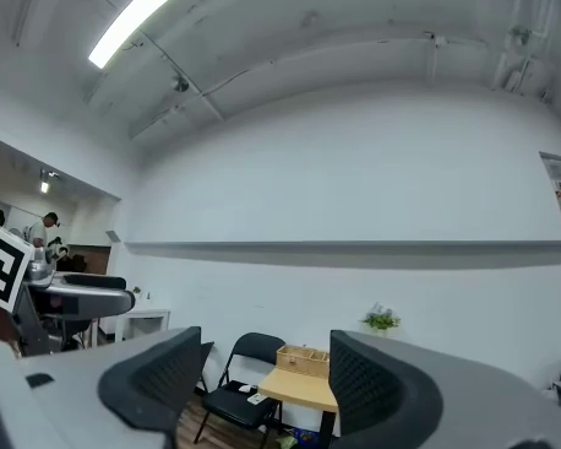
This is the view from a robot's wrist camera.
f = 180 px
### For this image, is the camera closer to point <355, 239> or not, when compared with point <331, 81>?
Yes

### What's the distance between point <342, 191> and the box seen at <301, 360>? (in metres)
1.06 metres

